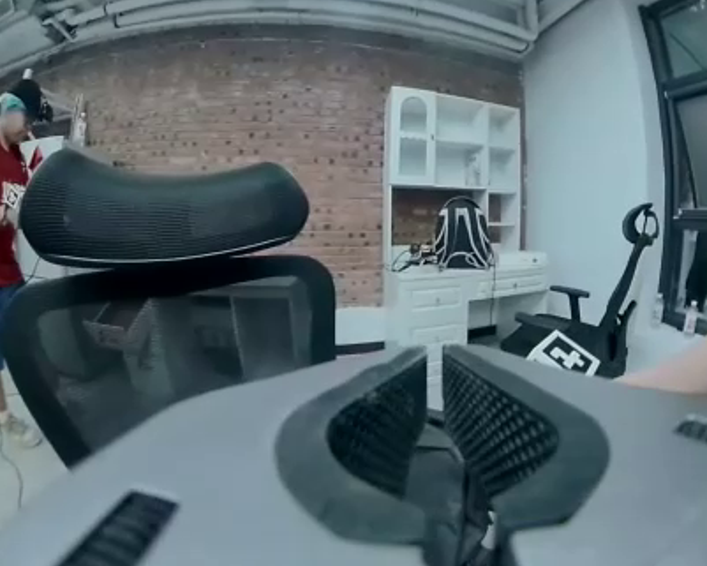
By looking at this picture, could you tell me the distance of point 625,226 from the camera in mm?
656

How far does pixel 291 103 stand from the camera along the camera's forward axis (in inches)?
64.38

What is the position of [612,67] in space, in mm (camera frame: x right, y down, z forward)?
(1469, -1224, 728)

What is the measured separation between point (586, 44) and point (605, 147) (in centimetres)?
77.5

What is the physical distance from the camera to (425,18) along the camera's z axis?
1195 mm

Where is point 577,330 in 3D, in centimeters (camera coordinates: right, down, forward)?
(95.9, 27.0, 93.2)

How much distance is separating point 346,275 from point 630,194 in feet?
6.352

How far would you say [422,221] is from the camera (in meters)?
1.861

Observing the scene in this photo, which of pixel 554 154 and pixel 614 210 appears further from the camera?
pixel 554 154

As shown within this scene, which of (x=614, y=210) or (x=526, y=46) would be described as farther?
(x=526, y=46)

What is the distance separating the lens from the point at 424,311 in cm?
137.9

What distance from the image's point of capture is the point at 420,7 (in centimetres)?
110.5

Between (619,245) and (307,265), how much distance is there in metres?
1.692

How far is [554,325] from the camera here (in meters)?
0.888

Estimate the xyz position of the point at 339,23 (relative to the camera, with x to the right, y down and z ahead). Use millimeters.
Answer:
(-239, -1842, 1414)

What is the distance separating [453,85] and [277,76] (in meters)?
1.346

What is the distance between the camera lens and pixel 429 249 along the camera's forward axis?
5.233 ft

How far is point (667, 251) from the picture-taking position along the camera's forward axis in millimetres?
875

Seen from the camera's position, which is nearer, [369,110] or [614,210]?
[614,210]

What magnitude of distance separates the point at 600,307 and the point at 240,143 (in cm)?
266.7

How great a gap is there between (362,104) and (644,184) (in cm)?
191.1
